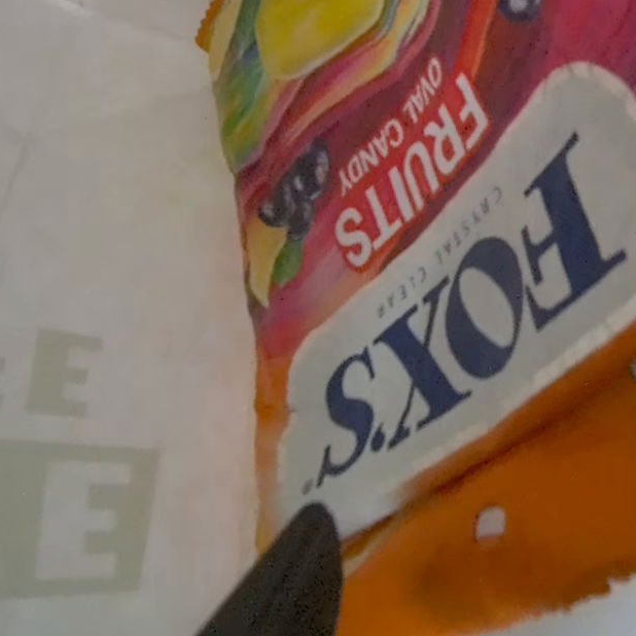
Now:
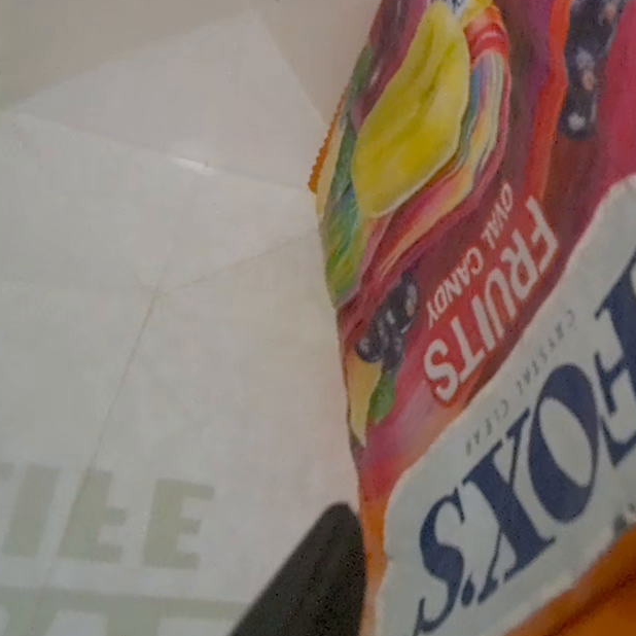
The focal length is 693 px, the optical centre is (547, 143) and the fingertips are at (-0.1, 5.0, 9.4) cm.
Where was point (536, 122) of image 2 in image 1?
out of view
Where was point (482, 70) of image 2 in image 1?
out of view
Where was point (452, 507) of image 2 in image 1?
[361, 365]
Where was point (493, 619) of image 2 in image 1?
[403, 462]
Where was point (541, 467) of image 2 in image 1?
[459, 330]
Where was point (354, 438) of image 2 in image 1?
[254, 299]
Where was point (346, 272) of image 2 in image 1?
[247, 134]
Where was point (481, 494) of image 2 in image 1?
[393, 353]
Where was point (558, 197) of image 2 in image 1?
[491, 76]
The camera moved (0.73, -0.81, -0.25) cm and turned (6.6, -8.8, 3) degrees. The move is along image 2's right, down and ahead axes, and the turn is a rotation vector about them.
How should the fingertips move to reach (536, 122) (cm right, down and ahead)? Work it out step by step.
Match in image 1: out of view, so can't triangulate
Depth ≈ 10.1 cm
Right of the camera = (x - centre x) · depth / focal length = (536 - 547) · 10.1 / 693 = -0.2 cm
Down from the camera = (y - centre y) · depth / focal length = (122 - 143) · 10.1 / 693 = -0.3 cm
From the fingertips = (right, down, depth) - fingertips = (-0.2, -0.3, 10.1) - (-0.1, 5.0, 9.4) = (-0.1, -5.3, 0.7) cm
Between the fingers? no
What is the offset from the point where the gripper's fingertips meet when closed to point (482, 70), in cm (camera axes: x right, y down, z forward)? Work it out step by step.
Match in image 1: out of view, so can't triangulate
Depth ≈ 11.8 cm
Right of the camera = (x - centre x) · depth / focal length = (482 - 547) · 11.8 / 693 = -1.1 cm
Down from the camera = (y - centre y) · depth / focal length = (70 - 143) · 11.8 / 693 = -1.2 cm
From the fingertips = (right, down, depth) - fingertips = (-1.1, -1.2, 11.8) - (-0.1, 5.0, 9.4) = (-1.0, -6.2, 2.4) cm
Between the fingers? no
